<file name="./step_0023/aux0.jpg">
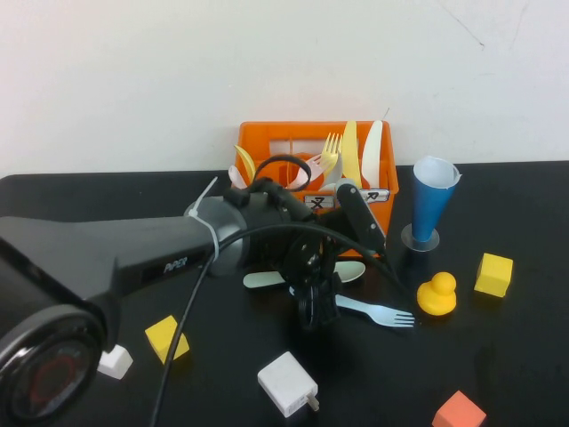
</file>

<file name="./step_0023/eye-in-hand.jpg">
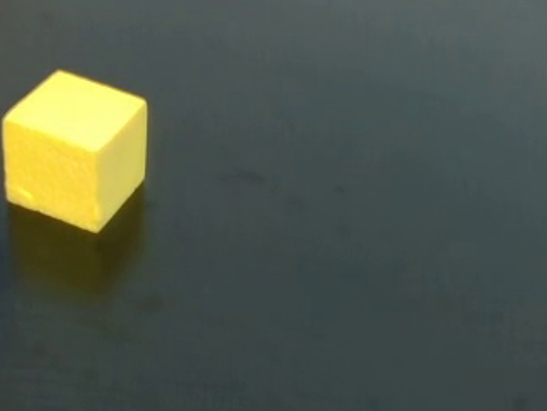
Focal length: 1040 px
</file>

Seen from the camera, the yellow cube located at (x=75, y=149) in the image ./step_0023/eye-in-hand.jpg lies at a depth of 402 millimetres.
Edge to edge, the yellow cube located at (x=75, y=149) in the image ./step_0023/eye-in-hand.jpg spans 62 millimetres.
